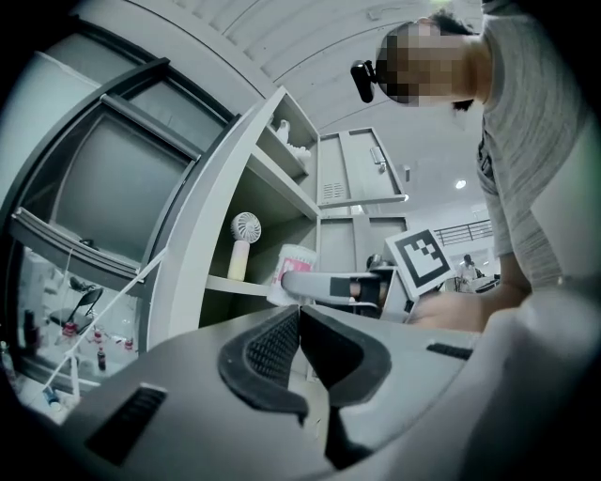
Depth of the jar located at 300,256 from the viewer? 17.8 cm.
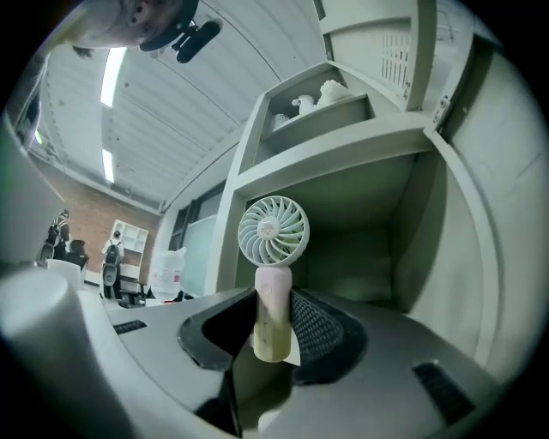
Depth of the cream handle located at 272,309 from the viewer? 9.1 cm.
